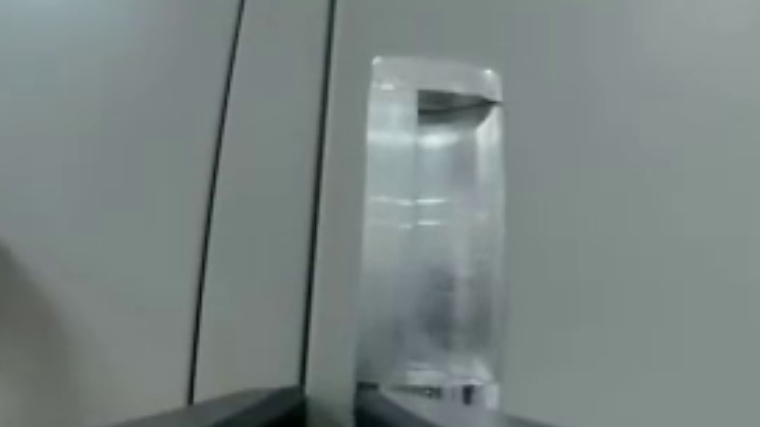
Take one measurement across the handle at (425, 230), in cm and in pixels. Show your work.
Physical size ≈ 4.2 cm
Edges: (362, 228), (502, 234)
Size in the image = √((502 - 362)² + (234 - 228)²) = 140 px
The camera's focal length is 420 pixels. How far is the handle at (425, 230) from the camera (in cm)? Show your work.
Depth = focal length × physical size / size in the image = 420 × 4.2 / 140 = 12.6 cm
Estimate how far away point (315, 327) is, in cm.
11.1
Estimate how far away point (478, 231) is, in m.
0.12
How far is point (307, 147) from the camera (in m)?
0.12
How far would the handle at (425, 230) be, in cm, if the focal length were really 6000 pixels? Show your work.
Depth = focal length × physical size / size in the image = 6000 × 4.2 / 140 = 180.0 cm
